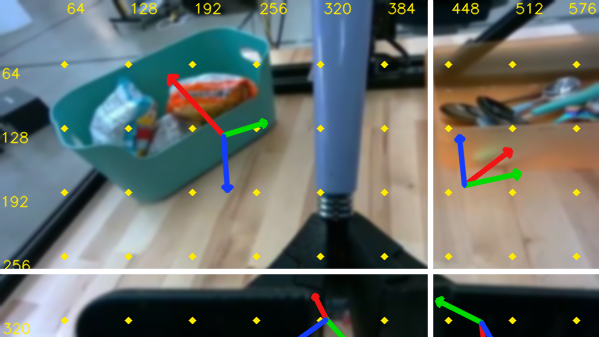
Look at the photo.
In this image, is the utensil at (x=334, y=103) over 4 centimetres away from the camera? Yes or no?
yes
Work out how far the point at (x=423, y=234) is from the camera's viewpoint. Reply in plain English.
In this image, the depth of the point at (x=423, y=234) is roughly 30.5 centimetres.
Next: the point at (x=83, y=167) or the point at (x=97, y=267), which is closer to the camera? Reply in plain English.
Out of the point at (x=83, y=167) and the point at (x=97, y=267), closest to the camera is the point at (x=97, y=267).
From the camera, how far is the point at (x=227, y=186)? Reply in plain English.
Relative to the camera, the point at (x=227, y=186) sits at a depth of 40.3 centimetres.
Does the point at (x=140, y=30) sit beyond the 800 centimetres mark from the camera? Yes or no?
no
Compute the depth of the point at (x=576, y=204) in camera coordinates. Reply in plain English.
The point at (x=576, y=204) appears at a camera distance of 29.8 centimetres.
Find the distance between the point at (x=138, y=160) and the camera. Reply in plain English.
The range from the camera to the point at (x=138, y=160) is 34.3 centimetres.
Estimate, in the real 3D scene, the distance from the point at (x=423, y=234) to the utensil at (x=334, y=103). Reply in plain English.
The direct distance between the point at (x=423, y=234) and the utensil at (x=334, y=103) works out to 26.3 centimetres.
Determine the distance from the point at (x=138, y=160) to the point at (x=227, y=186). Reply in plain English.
A straight line from the point at (x=138, y=160) to the point at (x=227, y=186) would be 10.9 centimetres long.
